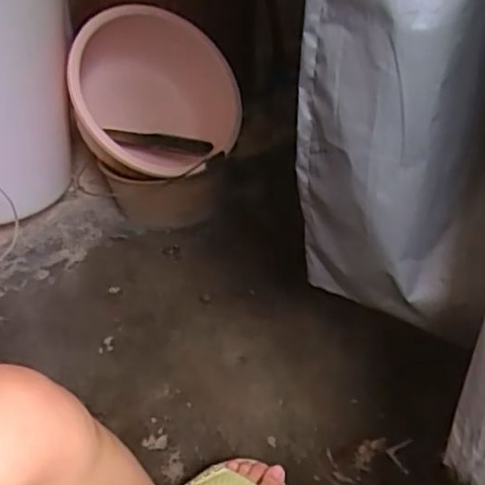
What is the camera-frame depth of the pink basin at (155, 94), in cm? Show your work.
Edges: (67, 90), (239, 90)
True size across the line of sight ≈ 32.7 cm
Size in pixels = 239 - 67 = 172 px
Focal length ≈ 620 px
Depth = focal length × true size / size in pixels = 620 × 32.7 / 172 = 117.9 cm
